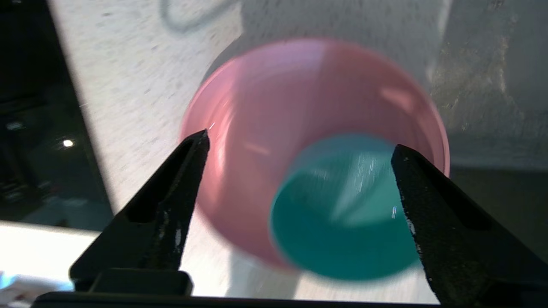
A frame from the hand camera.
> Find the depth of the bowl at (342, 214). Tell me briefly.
Somewhere near 22.9 cm.
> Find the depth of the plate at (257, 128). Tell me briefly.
Somewhere near 21.4 cm.
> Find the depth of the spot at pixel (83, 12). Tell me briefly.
Somewhere near 19.2 cm.
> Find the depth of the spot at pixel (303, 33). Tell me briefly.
Somewhere near 18.3 cm.
